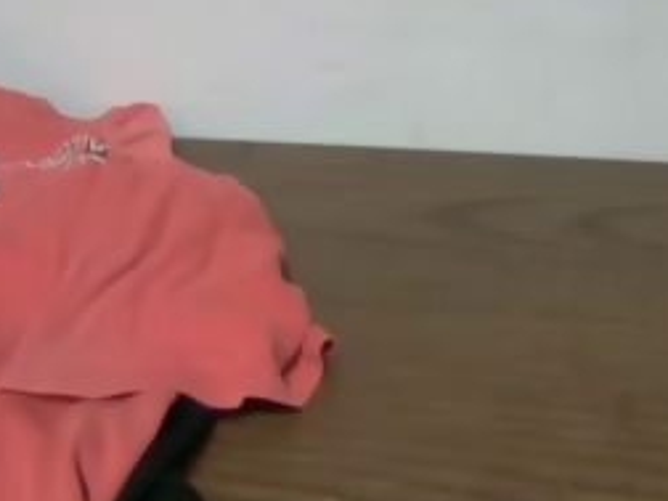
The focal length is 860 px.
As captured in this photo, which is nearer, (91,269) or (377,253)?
(91,269)

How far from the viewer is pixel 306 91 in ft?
2.059

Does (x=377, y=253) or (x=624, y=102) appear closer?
(x=377, y=253)

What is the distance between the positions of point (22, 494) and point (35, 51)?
16.65 inches

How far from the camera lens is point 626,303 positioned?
44.1cm

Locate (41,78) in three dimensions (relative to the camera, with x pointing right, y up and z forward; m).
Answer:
(-0.201, 0.121, 0.665)

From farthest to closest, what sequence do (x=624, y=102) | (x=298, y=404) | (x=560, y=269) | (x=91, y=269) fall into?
(x=624, y=102) → (x=560, y=269) → (x=91, y=269) → (x=298, y=404)

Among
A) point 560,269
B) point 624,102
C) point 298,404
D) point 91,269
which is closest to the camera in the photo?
point 298,404

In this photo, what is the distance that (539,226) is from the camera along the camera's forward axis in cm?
52.0

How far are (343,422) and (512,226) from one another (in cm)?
20.1

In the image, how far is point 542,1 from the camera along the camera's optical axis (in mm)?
563

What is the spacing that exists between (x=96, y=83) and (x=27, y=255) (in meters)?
0.246

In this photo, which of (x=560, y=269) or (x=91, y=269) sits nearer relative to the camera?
(x=91, y=269)

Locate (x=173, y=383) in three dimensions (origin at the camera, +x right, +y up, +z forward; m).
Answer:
(-0.062, -0.054, 0.366)

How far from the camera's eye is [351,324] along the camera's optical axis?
1.442 feet

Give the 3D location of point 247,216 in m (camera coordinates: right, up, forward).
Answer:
(-0.044, 0.018, 0.490)

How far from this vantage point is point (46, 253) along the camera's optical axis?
0.444 m

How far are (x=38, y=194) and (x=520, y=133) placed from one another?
31.6 centimetres

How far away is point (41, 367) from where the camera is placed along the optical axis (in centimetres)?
37.4

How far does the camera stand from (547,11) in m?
0.565

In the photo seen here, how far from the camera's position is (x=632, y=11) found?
553 mm

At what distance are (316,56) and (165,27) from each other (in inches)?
4.09

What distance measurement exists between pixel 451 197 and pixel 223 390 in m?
0.244
